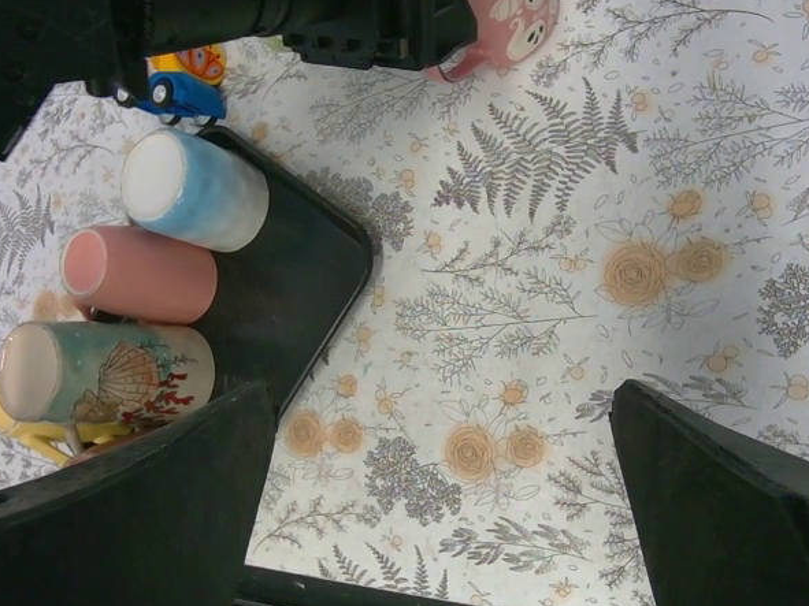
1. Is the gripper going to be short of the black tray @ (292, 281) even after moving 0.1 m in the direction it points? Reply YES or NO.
YES
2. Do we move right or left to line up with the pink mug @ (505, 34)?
right
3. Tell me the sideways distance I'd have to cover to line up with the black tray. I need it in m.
0.131 m to the left
